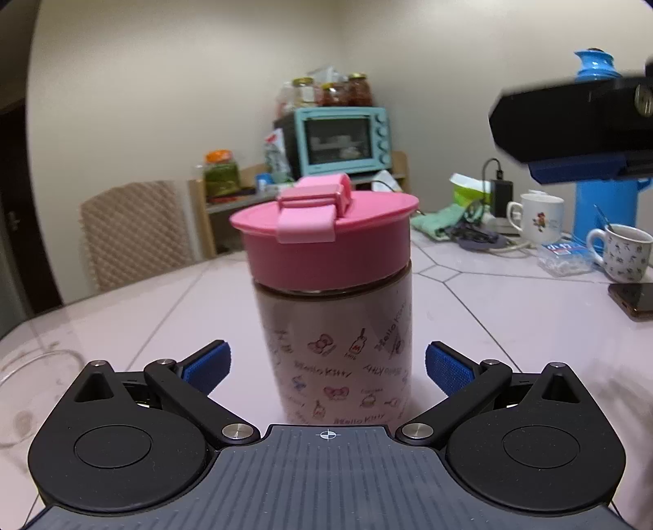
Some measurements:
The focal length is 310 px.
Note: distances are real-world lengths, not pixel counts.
Q: Any idea how far the spot at [485, 382] is from the spot at [527, 197]?
A: 46.3 cm
Q: Depth of the spot at [234, 346] from the viewer?
A: 27.8 cm
Q: Relative to the spot at [527, 197], how far back does the spot at [350, 135] sit?
A: 77.4 cm
